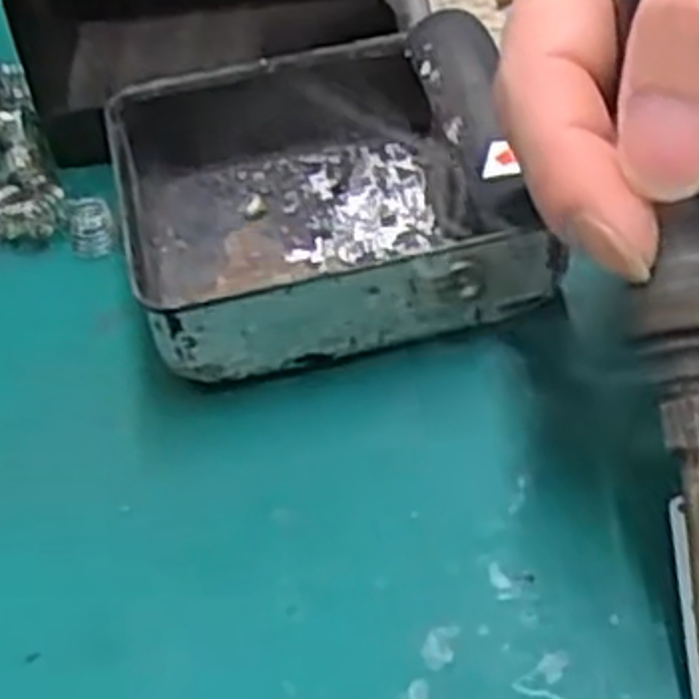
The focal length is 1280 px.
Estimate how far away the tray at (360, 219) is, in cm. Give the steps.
Endpoints: (128, 274), (523, 184)
Real span ≈ 9.2 cm
Apparent span = √((523 - 128)² + (274 - 184)²) = 405 px
Depth = focal length × real span / apparent span = 1280 × 9.2 / 405 = 29.1 cm
